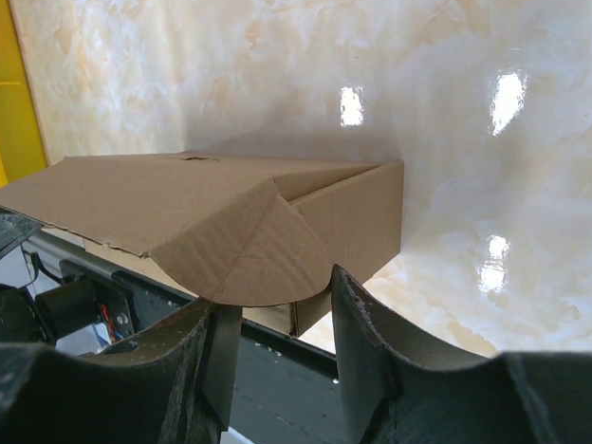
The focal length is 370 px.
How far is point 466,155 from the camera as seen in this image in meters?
0.168

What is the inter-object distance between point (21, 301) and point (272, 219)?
43.5cm

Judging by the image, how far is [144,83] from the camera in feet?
0.998

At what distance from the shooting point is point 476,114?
0.525 feet

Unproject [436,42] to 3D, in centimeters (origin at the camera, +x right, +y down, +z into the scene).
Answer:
(6.2, -7.9, 16.2)

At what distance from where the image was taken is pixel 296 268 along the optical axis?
0.416 feet

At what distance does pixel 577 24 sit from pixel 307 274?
5.18 inches

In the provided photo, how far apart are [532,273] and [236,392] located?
27.8 centimetres

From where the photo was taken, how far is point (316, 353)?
0.274m

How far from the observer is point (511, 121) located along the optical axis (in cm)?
15.3

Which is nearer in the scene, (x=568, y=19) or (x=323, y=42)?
(x=568, y=19)

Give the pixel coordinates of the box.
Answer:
[184,202]

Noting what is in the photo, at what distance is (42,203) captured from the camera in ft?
0.522

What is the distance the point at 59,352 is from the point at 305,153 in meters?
0.198

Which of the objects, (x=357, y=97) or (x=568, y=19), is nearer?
(x=568, y=19)

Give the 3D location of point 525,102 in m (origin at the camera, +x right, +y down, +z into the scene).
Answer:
(0.092, -0.048, 0.148)

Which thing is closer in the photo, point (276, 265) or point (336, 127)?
point (276, 265)

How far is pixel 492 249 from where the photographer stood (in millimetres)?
172
